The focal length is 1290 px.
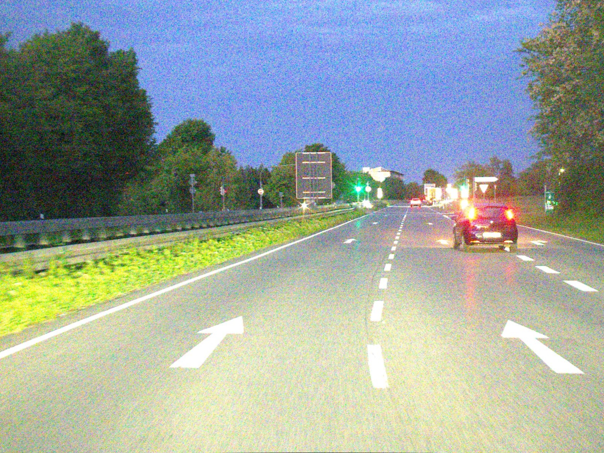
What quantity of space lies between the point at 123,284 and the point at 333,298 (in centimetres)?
326

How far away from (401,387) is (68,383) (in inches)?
108

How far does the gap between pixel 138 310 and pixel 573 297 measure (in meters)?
7.21

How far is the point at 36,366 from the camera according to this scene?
11.5 m

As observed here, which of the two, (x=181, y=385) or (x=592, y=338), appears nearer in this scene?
(x=181, y=385)

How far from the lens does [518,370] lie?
11797 millimetres

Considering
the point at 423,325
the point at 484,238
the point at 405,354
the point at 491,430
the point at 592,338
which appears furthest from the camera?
the point at 484,238

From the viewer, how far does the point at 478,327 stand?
627 inches

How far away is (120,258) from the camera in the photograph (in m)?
22.6

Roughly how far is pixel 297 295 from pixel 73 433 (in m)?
11.8

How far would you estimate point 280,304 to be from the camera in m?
18.5

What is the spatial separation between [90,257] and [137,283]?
102cm

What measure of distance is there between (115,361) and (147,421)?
10.0 feet

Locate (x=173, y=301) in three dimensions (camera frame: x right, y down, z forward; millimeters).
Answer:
(-1864, 1084, 18814)

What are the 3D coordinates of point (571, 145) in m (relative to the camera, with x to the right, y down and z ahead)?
(16.20, -4.82, 77.62)

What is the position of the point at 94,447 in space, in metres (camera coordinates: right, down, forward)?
(-1.27, 1.35, 7.96)

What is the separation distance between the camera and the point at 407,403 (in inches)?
387

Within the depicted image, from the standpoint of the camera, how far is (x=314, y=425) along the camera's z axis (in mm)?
8783

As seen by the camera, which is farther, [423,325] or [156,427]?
[423,325]

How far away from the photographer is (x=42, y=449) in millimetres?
7821

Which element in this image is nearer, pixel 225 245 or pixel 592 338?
pixel 592 338

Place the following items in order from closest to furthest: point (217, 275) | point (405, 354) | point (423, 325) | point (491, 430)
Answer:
point (491, 430), point (405, 354), point (423, 325), point (217, 275)

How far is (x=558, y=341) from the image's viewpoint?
14170 mm
